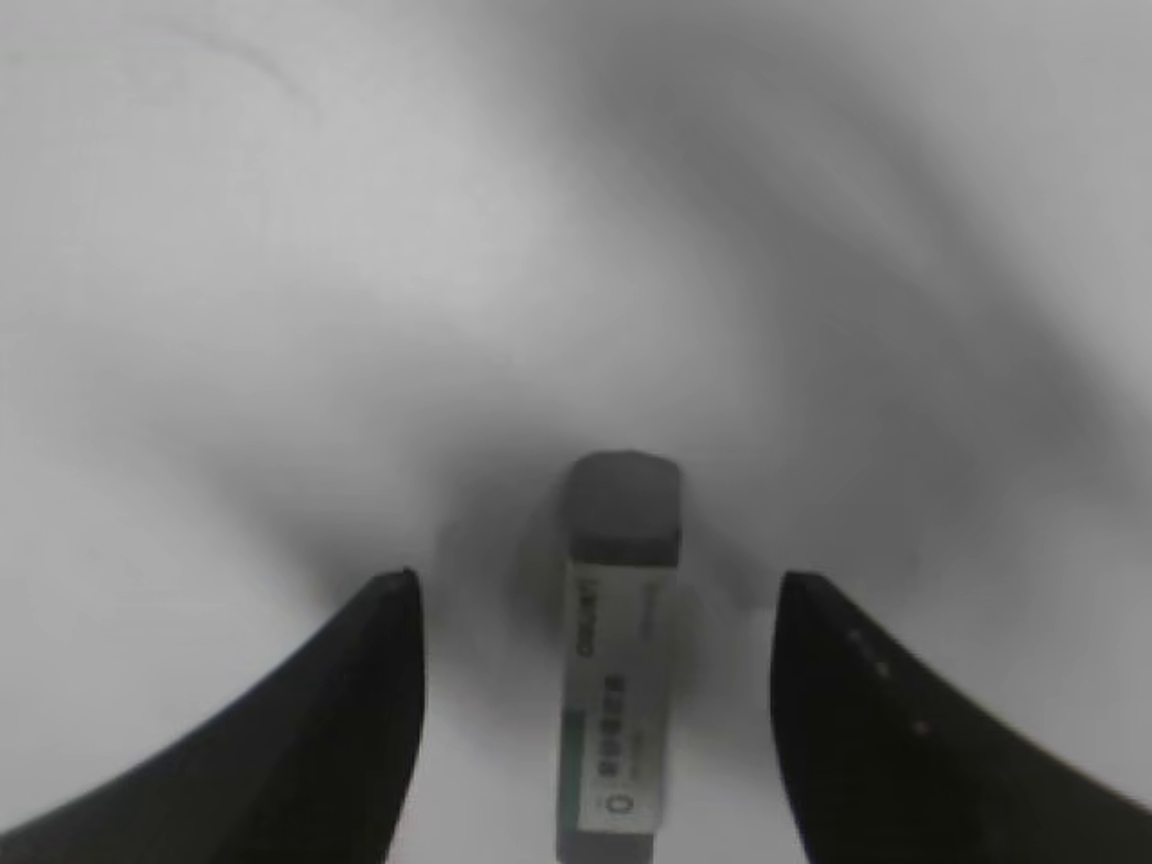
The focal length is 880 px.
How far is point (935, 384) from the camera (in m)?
0.12
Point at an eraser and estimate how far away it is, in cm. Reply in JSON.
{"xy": [618, 659], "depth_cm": 12.7}
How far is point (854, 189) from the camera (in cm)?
11.6
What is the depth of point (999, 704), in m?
0.14
